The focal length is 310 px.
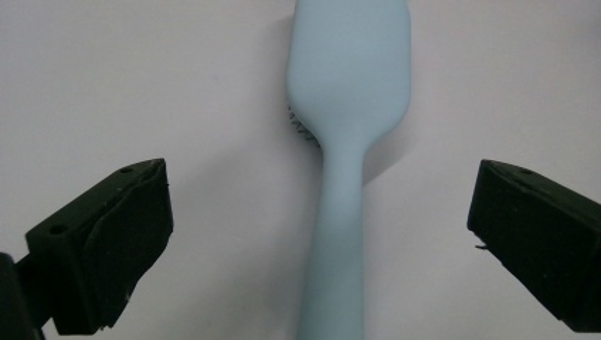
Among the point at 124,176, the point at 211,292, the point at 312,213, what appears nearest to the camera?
the point at 124,176

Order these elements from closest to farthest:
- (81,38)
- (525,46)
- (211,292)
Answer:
(211,292) → (81,38) → (525,46)

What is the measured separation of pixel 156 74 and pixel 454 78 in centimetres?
20.8

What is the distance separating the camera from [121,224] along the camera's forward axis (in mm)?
68

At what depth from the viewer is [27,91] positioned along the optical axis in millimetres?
186

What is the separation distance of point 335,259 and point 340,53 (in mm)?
113

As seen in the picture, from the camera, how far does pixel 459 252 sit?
0.176m

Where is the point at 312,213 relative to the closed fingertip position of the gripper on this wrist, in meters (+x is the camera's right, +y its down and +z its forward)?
(-0.003, 0.022, 0.064)

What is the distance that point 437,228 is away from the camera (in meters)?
0.180

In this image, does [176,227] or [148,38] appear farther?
[148,38]

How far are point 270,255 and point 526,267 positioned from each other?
0.383 ft

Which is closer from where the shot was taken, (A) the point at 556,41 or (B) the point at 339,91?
(B) the point at 339,91

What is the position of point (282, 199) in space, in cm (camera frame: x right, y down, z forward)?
(-1.0, 1.6, 17.7)

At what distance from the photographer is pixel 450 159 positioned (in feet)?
0.650

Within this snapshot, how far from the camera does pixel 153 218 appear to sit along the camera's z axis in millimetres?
81

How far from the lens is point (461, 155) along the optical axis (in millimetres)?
200

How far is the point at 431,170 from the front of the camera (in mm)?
193

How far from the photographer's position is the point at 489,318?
164 mm

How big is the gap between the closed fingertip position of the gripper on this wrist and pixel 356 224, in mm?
47

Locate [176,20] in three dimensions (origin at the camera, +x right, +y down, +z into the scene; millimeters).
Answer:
(-89, -107, 219)

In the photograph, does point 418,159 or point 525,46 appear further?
point 525,46

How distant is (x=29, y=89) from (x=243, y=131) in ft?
0.436

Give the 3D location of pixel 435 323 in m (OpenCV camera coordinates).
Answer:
(0.071, 0.080, 0.160)

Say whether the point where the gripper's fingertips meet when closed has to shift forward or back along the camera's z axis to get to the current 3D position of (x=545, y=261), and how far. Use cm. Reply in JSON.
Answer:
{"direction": "back", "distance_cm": 4.2}

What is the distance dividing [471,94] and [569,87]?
0.083 meters

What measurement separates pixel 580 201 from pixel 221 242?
146 mm

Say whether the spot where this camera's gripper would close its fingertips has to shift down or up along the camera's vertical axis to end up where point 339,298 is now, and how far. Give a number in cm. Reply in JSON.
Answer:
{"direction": "down", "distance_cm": 5.4}
